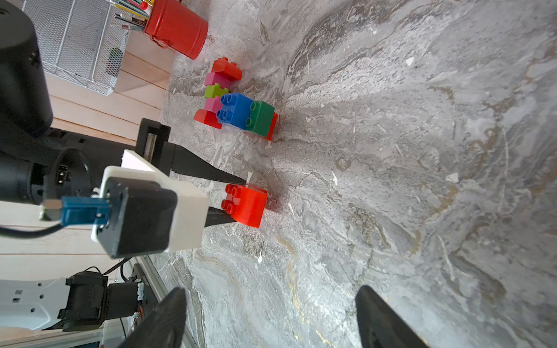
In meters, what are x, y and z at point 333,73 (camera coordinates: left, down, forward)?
(-0.054, -0.093, 0.224)

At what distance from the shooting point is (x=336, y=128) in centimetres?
20.9

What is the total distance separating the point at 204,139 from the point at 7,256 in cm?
59.9

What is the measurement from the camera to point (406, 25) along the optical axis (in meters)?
0.18

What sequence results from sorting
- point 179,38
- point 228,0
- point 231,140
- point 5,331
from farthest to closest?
point 5,331 > point 179,38 > point 228,0 > point 231,140

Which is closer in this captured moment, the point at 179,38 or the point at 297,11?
the point at 297,11

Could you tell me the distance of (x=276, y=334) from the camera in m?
0.22

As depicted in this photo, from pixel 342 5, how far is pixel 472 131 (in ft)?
0.57

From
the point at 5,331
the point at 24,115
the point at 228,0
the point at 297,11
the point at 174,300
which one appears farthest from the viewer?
the point at 5,331

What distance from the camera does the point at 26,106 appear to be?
131 mm

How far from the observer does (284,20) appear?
30.1 cm

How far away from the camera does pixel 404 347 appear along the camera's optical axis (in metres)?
0.06

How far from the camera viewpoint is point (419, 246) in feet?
0.48

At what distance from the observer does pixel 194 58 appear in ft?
1.84

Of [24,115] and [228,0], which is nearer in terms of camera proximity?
[24,115]

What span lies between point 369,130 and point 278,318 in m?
0.18

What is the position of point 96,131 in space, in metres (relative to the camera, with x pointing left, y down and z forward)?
(0.524, -0.113, 0.630)

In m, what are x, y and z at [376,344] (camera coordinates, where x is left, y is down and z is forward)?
(-0.035, 0.058, 0.083)

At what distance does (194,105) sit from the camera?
0.50m

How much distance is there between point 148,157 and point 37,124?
6.8cm

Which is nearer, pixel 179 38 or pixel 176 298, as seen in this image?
pixel 176 298

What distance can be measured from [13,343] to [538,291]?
0.99m

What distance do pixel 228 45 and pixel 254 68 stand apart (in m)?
0.13
